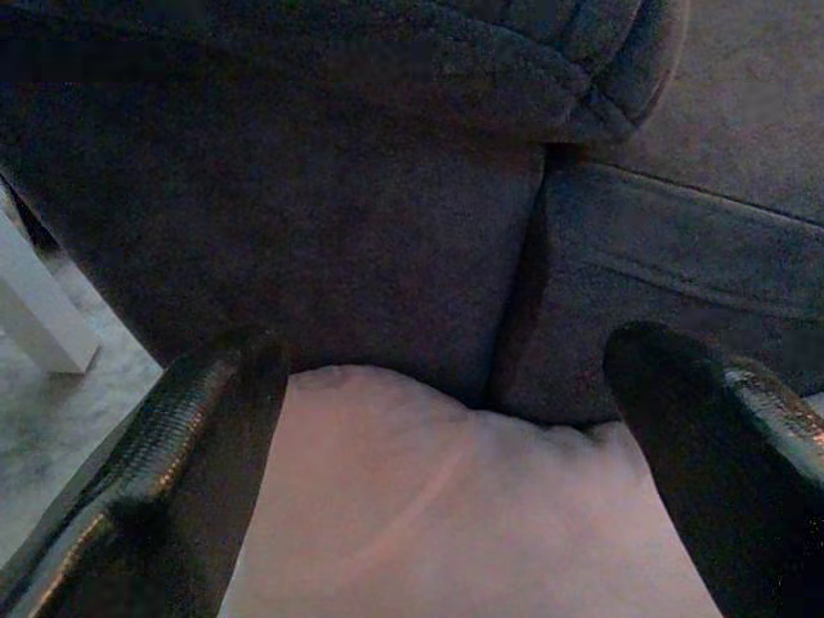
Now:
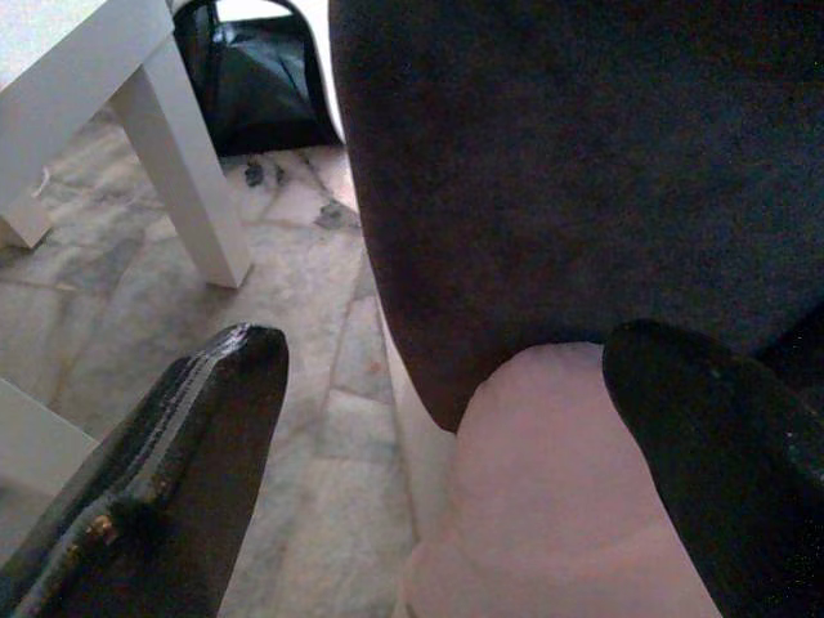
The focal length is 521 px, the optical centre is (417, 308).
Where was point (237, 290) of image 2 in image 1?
[83, 375]
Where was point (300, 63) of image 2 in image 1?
hidden
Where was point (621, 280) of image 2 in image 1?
[329, 304]
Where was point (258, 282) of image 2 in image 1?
[105, 363]
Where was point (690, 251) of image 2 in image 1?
[367, 271]
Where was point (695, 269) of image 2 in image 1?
[381, 285]
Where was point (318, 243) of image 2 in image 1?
hidden
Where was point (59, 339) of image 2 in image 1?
out of view
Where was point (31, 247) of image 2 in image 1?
out of view
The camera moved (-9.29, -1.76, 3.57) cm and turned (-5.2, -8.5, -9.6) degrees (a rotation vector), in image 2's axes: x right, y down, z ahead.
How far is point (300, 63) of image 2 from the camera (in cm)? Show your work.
In image 1: hidden, so can't triangulate
Estimated depth ≈ 79.2 cm
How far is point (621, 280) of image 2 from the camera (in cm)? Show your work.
In image 1: (329, 304)
Lens distortion: small
Corrected for the turn = (329, 304) rotated by (5.2, 8.5, 9.6) degrees = (412, 249)
Parallax in x = 412 − 621 = -209 px
Pixels from centre = 412 − 417 = -5 px
Depth = (focal length × move right − pixels from centre × move ahead) ÷ parallax = (521 × (-9.29) − (-5) × 3.57) ÷ (-209) = (-4840.09 − (-17.85)) ÷ (-209) = -4822.24 ÷ (-209) = 23.1 cm
